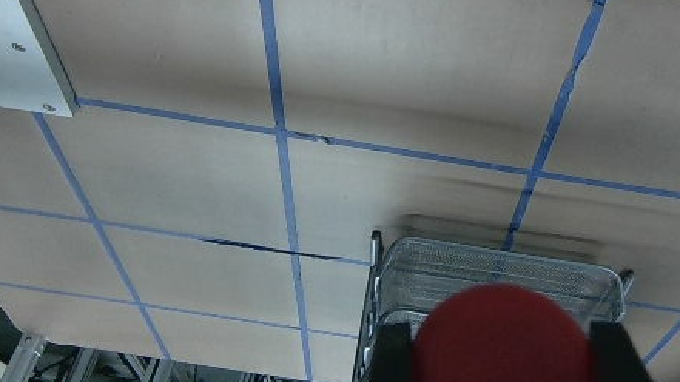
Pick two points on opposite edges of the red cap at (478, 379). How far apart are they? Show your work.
True size ≈ 3.4 cm
Edge pixels: (414, 379), (594, 379)
Size in the image = 594 - 414 = 180 px
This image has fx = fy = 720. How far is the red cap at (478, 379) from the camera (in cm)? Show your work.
Distance = focal length * true size / size in the image = 720 * 3.4 / 180 = 13.6 cm
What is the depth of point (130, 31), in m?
0.581
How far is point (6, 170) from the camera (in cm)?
77.8
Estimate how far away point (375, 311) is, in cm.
78.7
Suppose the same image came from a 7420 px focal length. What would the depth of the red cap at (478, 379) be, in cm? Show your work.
Distance = focal length * true size / size in the image = 7420 * 3.4 / 180 = 140.2 cm
